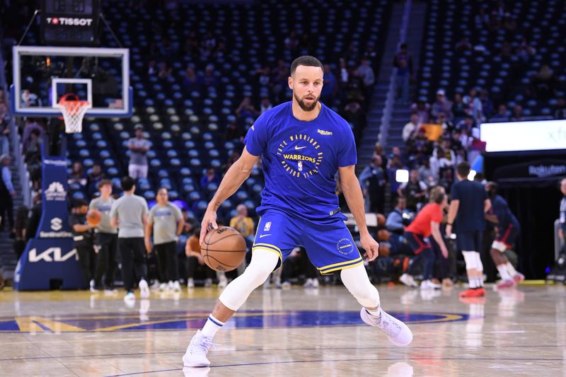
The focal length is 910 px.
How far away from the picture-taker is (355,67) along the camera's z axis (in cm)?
2598

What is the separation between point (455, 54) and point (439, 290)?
41.2 ft

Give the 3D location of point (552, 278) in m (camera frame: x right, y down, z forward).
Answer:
(5.56, 1.85, 18.78)

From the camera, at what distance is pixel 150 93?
24328mm

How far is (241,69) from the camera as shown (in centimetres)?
2614

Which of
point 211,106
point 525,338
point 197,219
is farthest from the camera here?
point 211,106

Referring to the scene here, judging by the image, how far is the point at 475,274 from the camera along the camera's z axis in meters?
13.5

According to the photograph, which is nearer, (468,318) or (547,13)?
(468,318)

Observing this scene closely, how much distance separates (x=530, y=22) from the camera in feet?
92.4

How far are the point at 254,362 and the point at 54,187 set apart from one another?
1157cm

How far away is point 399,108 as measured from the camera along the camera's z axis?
25.4m

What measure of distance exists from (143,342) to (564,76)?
20.2 meters

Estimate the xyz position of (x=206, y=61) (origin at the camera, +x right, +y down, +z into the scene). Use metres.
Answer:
(-2.19, -3.64, 26.19)

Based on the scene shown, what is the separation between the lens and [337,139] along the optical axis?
5879 mm

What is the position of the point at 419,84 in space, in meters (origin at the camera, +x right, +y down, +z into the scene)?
(3.86, -2.93, 25.64)

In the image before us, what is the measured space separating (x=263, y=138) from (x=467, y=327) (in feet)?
11.5

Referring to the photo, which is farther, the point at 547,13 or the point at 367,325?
the point at 547,13

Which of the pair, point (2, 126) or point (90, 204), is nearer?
point (90, 204)

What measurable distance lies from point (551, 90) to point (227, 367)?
20205 millimetres

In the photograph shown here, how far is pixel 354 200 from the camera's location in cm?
607

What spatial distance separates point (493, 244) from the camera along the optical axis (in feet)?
54.3

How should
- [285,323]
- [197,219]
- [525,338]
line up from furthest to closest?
[197,219] > [285,323] > [525,338]

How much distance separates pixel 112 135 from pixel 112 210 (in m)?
8.84
